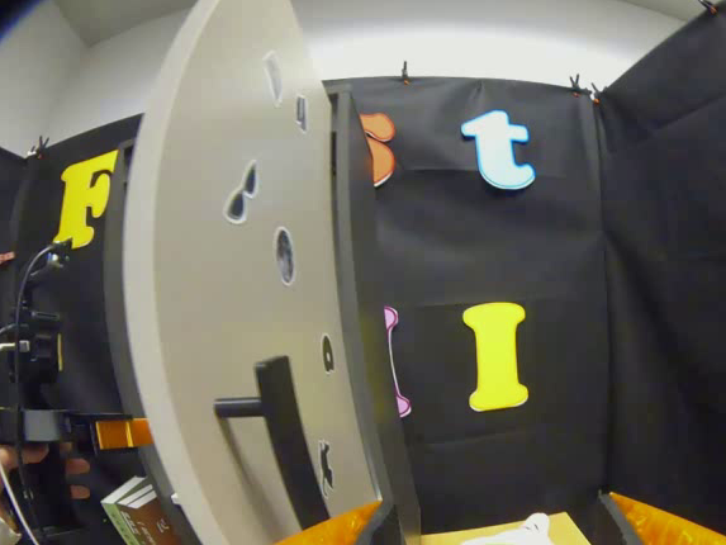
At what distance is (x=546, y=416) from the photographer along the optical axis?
0.909m

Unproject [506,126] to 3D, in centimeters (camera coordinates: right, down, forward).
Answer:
(36.4, -47.4, 101.5)

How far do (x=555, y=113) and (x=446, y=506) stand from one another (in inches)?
51.49

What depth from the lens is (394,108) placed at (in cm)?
103.0

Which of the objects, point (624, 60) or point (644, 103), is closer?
point (644, 103)

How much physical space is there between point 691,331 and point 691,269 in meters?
0.151

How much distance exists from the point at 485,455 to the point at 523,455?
4.26 inches

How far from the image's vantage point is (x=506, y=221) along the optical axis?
985mm

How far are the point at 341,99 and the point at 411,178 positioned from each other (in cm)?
54.5

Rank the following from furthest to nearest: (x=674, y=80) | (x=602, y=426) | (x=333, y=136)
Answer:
(x=602, y=426) → (x=674, y=80) → (x=333, y=136)

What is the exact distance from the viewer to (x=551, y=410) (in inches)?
35.87

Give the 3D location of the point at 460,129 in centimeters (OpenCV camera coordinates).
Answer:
(23.6, -44.3, 101.9)

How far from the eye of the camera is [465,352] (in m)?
0.937

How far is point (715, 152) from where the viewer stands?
0.522 m

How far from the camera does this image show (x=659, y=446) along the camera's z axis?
68.0 centimetres

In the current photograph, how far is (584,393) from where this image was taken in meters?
0.915

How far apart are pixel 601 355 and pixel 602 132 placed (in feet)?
2.472

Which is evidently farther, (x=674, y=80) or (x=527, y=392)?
(x=527, y=392)

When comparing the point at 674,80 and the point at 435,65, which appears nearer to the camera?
the point at 674,80

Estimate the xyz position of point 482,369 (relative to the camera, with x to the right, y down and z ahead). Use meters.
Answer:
(0.285, 0.268, 0.930)

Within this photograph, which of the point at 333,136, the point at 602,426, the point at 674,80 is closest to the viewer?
the point at 333,136

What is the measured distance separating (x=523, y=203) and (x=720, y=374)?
681mm

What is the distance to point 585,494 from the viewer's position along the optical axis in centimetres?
86.6
